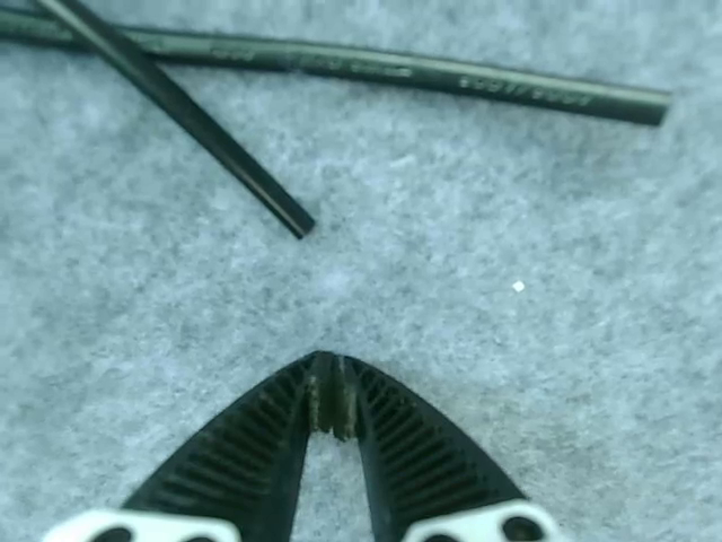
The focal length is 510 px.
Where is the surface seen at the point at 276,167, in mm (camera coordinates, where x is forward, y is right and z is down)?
(94, -18, -19)

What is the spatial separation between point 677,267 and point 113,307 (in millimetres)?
117

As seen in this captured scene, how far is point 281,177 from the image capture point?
95 millimetres

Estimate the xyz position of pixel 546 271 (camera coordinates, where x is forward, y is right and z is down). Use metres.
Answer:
(0.101, 0.034, 0.000)

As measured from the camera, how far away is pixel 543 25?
8.2 centimetres

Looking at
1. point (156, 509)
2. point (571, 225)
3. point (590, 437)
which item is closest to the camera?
point (156, 509)

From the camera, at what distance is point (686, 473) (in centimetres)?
13.0

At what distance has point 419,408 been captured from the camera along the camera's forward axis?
0.099 metres

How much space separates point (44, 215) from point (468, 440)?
9.1 centimetres

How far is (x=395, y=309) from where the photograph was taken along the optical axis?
107mm

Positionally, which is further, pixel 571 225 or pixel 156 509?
pixel 571 225

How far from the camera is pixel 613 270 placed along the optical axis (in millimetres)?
102

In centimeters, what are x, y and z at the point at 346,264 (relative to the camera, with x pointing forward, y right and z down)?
(10.3, -0.5, -0.1)

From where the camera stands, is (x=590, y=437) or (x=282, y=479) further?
(x=590, y=437)

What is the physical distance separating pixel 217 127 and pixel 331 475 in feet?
0.292

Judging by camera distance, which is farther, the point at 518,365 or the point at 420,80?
the point at 518,365

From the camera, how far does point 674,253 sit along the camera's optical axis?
3.94 inches

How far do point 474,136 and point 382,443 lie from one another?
0.188 ft

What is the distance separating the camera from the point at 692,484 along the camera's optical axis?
0.432 feet

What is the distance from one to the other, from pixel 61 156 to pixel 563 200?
0.304 ft

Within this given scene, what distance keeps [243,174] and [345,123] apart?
20mm

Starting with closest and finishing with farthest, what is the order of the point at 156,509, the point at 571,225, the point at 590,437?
the point at 156,509 < the point at 571,225 < the point at 590,437

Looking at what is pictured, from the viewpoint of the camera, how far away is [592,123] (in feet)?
0.289
